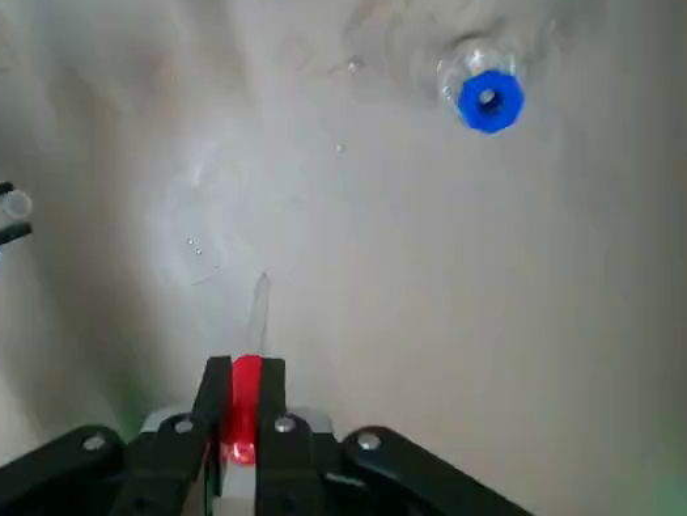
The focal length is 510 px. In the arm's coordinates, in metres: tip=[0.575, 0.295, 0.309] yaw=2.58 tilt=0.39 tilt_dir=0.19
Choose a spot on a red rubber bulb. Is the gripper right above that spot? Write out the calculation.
Red rubber bulb: at (245, 405)
Spot straight below the gripper: (371, 139)
Offset right in the picture ≈ 0.005 m, ignoring height (the point only appears left of the landing spot because of the viewpoint)
Offset up in the picture ≈ 0.005 m, ignoring height (the point only appears below the landing spot because of the viewpoint)
Picture right, in the arm's axes = (cos(yaw), sin(yaw)) = (cos(2.58), sin(2.58)) = (-0.846, 0.533)
Picture up, in the arm's axes = (-sin(yaw), cos(yaw)) = (-0.533, -0.846)
Move = offset right · picture right + offset up · picture up = 0.005 · (-0.846, 0.533) + 0.005 · (-0.533, -0.846) = (-0.007, -0.002) m
Goal = tip + move = (0.575, 0.295) + (-0.007, -0.002) = (0.568, 0.293) m
Length of the move = √((-0.007)² + (-0.002)²) = 0.007 m
Lined up (within 0.02 m)? 0.007 < 0.02, so yes
